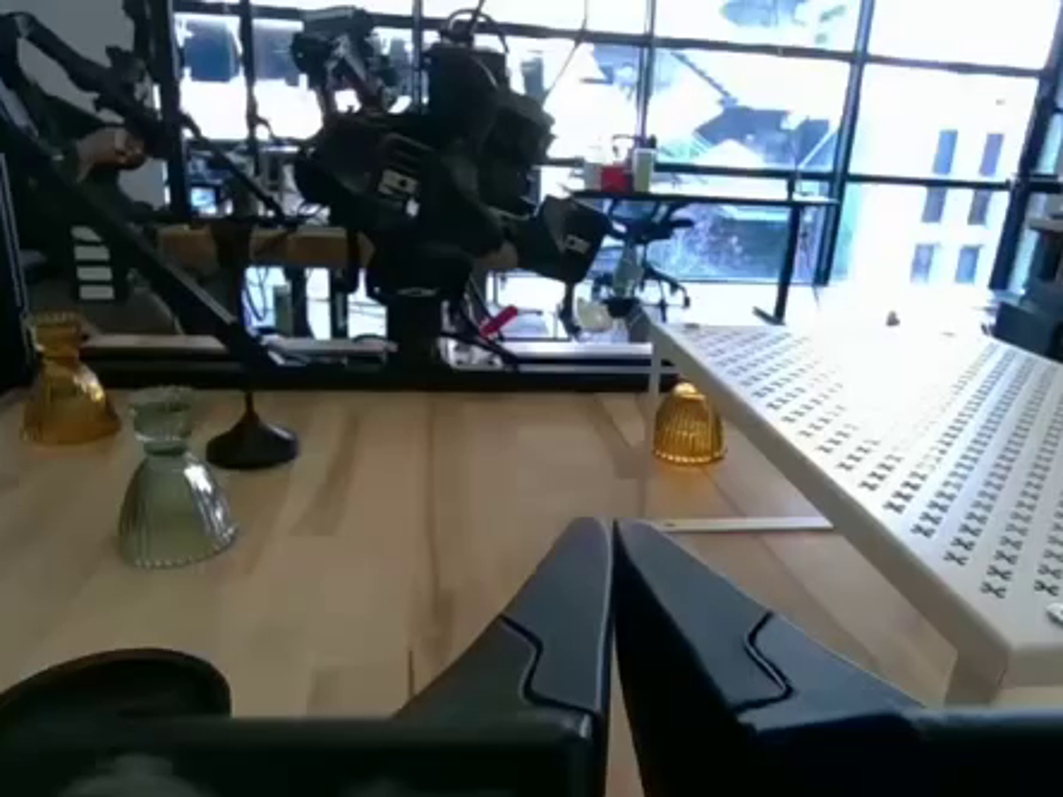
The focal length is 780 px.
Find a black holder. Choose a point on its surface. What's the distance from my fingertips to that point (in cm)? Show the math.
Where the fingertips would meet: at (627, 559), depth ≈ 10.9 cm
Black holder: at (254, 446), depth ≈ 58.0 cm
Ahead = object depth - fingertip depth = 58.0 - 10.9 = 47.1 cm
Right of the fingertips ≈ -23.2 cm
Down from the fingertips ≈ -0.4 cm
Distance = sqrt(ahead^2 + right^2 + down^2) = sqrt(47.1^2 + (-23.2)^2 + (-0.4)^2) = 52.5 cm
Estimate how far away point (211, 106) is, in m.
3.873
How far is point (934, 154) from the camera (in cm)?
470.3
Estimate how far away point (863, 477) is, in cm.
27.1
